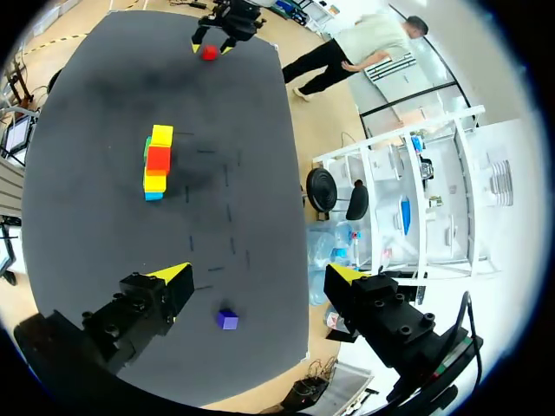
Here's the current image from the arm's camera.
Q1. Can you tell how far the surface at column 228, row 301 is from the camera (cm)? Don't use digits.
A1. Thirty-three centimetres.

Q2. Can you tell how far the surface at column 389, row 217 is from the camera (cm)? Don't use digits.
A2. One hundred twelve centimetres.

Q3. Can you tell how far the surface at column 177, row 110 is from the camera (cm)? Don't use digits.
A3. Thirty-one centimetres.

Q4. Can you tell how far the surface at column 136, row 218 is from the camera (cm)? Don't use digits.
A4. Twenty-five centimetres.

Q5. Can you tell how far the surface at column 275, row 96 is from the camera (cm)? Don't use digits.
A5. Forty-eight centimetres.

